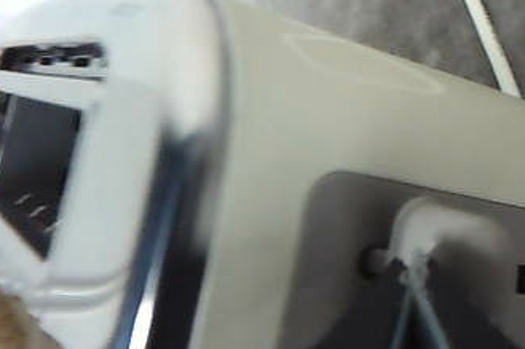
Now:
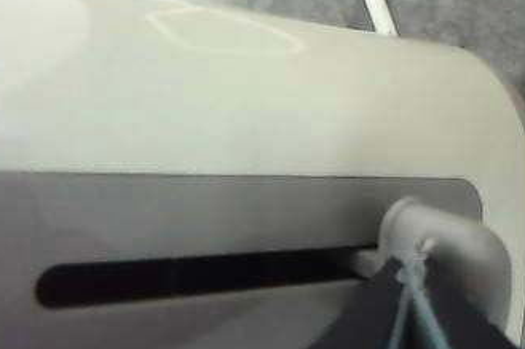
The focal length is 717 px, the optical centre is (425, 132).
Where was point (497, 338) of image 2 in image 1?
on the gripper
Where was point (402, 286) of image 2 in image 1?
on the gripper
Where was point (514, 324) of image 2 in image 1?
out of view
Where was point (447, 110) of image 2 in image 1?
out of view
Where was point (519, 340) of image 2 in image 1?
out of view
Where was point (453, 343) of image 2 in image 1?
on the gripper
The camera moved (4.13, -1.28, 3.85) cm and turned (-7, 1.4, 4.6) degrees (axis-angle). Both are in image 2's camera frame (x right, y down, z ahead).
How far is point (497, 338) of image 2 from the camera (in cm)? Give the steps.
Match in image 1: it moves with the camera, so can't triangulate
Depth ≈ 9.9 cm
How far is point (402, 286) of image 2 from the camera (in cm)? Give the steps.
Match in image 1: it moves with the camera, so can't triangulate
Depth ≈ 11.5 cm
